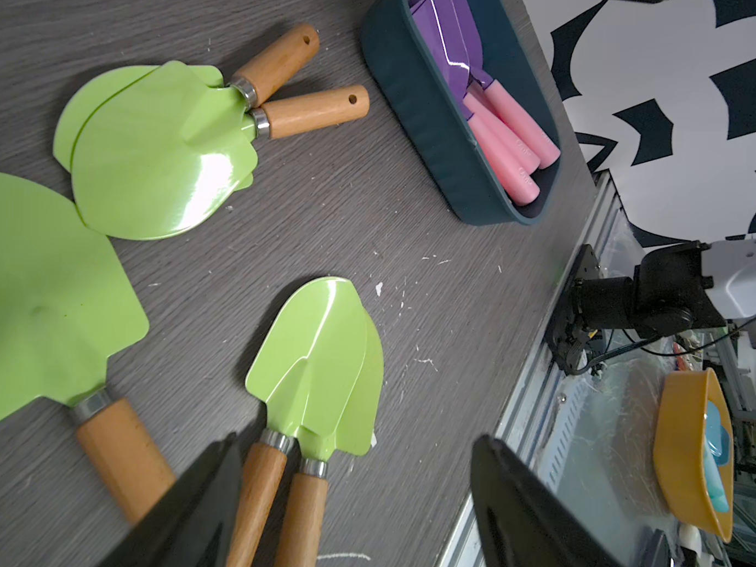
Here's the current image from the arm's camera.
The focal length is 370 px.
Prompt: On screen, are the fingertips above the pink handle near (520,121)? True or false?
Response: false

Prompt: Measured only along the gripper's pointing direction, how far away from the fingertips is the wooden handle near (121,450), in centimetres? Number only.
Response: 4.5

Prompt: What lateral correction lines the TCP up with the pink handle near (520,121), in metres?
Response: 0.172 to the right

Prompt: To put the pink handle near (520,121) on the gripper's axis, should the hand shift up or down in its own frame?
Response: up

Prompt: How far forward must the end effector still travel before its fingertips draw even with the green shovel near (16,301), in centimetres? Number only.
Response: 7.1

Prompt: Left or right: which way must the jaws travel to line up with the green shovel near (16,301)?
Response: left

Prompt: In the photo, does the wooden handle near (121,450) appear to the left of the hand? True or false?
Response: true

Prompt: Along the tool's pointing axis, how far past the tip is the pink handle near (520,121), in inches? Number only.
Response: 12.7

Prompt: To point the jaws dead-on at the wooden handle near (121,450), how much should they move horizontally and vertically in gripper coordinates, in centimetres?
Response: 9.9 to the left, then 5.6 down

